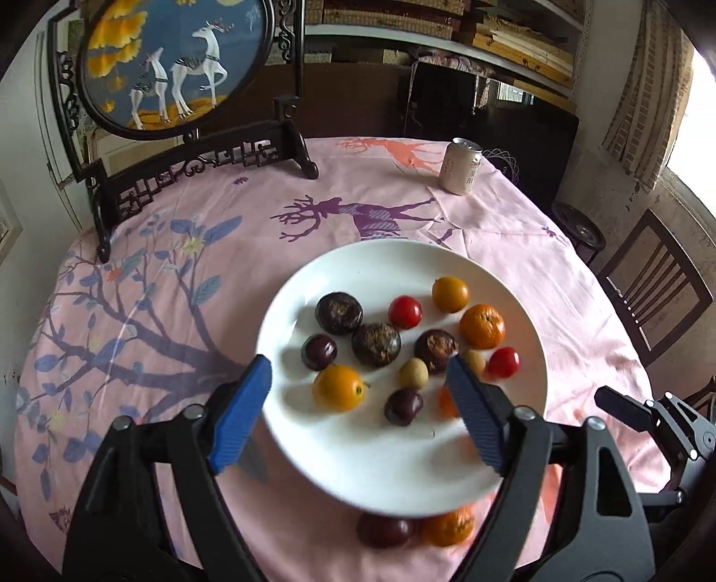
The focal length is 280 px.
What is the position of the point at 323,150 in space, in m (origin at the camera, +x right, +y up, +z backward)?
(-0.069, 0.272, -0.511)

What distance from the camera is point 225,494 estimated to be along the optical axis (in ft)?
0.471

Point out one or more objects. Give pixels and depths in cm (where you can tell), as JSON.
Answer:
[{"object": "framed deer screen", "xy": [179, 63]}, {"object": "white plate", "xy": [358, 470], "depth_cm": 16.2}, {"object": "orange", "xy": [448, 526]}, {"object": "dark chestnut", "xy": [376, 345], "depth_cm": 21.3}, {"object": "dark plum", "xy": [384, 531]}, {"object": "drink can", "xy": [461, 166], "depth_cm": 39.9}]

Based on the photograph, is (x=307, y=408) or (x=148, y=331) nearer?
(x=307, y=408)

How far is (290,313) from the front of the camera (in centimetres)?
23.0

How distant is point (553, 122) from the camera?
920 mm

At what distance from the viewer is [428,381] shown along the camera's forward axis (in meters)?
0.218

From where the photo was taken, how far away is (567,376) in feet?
0.738

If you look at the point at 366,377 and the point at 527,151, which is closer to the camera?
the point at 366,377

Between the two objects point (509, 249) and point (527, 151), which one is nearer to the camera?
point (509, 249)

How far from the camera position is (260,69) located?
31.1cm

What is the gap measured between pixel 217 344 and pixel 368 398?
0.144m

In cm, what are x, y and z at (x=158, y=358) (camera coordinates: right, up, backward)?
(-19.3, -7.2, -20.7)

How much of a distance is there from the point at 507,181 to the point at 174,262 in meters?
0.614

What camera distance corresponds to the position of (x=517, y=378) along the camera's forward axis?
0.213m

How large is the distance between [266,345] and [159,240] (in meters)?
0.257

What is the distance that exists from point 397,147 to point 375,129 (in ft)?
1.864

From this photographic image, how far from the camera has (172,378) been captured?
7.80 inches
